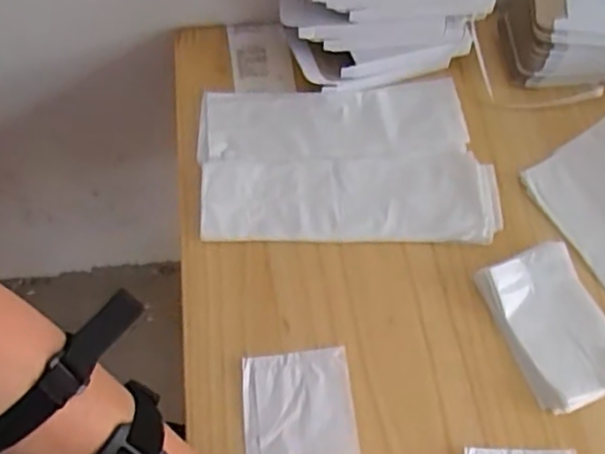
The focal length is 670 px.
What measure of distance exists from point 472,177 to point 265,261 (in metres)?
0.20

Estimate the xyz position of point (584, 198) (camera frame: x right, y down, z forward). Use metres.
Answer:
(0.256, -0.026, 0.601)

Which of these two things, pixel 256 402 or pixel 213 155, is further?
pixel 213 155

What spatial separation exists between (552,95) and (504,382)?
0.30 meters

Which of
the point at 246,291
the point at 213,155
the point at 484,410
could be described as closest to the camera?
the point at 484,410

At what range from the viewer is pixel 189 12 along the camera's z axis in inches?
27.86

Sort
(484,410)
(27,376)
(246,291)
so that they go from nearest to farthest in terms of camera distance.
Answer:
(27,376), (484,410), (246,291)

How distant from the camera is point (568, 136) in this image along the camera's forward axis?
0.63 m

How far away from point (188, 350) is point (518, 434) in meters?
0.26

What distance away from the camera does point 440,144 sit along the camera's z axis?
0.63m

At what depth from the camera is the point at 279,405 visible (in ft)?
1.69

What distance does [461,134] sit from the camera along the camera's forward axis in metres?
0.63

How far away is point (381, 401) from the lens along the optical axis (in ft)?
1.71

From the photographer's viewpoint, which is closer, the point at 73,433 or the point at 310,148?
the point at 73,433

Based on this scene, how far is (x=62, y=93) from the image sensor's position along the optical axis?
31.73 inches

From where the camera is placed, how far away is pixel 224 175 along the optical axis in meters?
0.61

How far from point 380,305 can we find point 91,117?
0.47 meters

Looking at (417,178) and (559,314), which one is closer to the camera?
(559,314)

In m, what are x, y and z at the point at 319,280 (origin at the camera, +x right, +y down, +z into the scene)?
(0.014, 0.045, 0.571)

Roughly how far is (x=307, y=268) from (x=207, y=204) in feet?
0.35

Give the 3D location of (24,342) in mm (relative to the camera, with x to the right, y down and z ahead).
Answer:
(-132, 55, 329)

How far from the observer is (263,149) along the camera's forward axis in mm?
627

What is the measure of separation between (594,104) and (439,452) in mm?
375
